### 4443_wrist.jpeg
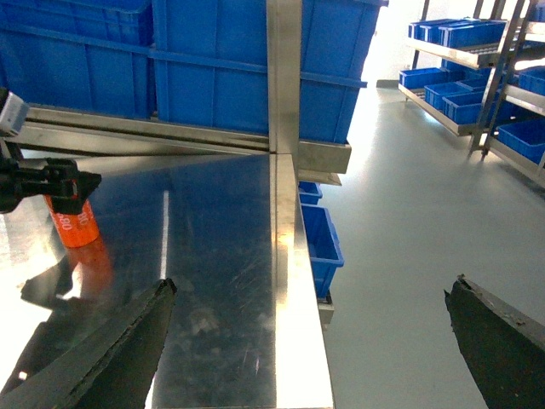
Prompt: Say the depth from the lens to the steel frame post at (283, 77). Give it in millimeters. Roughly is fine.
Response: 671 millimetres

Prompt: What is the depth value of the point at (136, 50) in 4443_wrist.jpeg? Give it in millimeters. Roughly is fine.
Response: 761 millimetres

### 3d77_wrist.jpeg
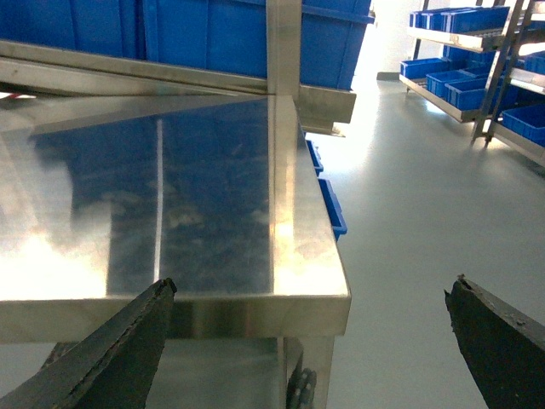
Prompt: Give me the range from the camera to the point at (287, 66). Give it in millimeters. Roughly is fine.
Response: 668 millimetres

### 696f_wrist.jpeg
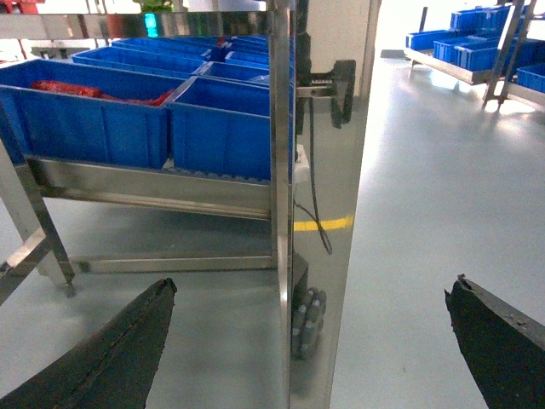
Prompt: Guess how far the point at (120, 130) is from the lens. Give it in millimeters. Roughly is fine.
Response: 840 millimetres

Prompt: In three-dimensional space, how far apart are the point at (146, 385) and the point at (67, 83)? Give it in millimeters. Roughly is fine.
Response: 1258 millimetres

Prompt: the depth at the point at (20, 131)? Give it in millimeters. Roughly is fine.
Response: 823 millimetres

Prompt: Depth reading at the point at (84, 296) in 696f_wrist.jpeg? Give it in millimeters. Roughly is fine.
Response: 913 millimetres

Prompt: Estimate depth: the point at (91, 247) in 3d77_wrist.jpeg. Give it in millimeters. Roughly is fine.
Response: 272 millimetres

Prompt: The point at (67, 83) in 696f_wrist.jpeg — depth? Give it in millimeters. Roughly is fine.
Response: 1079 millimetres

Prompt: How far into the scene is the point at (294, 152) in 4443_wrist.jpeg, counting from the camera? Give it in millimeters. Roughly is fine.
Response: 755 millimetres

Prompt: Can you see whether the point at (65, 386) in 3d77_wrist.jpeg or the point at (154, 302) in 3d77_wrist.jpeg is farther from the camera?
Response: the point at (154, 302) in 3d77_wrist.jpeg

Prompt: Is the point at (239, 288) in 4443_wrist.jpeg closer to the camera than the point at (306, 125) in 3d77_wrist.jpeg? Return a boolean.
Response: true

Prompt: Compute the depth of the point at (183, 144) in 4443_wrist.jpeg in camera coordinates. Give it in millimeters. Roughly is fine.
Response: 767 millimetres

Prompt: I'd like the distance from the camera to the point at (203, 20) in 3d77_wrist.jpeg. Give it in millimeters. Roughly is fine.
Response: 695 millimetres

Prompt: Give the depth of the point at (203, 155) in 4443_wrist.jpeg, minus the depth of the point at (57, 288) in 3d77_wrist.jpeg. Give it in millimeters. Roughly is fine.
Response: 527 millimetres

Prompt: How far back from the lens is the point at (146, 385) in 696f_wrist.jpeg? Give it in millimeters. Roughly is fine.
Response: 89 millimetres

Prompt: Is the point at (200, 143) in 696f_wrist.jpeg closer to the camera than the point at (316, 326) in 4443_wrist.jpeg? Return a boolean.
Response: false

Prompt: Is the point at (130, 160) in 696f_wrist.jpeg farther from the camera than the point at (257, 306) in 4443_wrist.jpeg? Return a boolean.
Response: true

